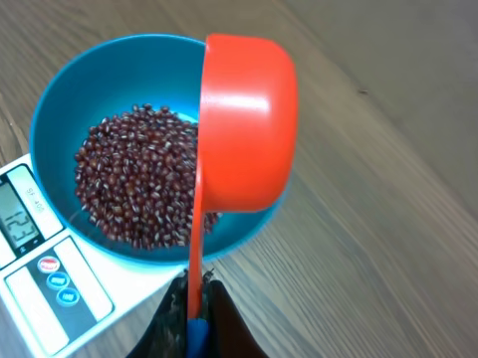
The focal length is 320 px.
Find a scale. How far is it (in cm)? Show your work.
Pixel: (70, 288)
Opposite edges: (4, 166), (116, 321)
Size in the image = sqrt((116 - 4)^2 + (321 - 166)^2) = 191 px
Physical size ≈ 15.5 cm
Distance from the camera = focal length * physical size / size in the image = 320 * 15.5 / 191 = 26.0 cm
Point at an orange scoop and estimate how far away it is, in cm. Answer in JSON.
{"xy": [246, 139], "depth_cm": 9.2}
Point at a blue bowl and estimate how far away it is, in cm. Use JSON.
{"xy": [140, 69], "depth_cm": 25.5}
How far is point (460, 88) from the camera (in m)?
0.321
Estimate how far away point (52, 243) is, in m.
0.248
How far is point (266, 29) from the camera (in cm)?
41.3
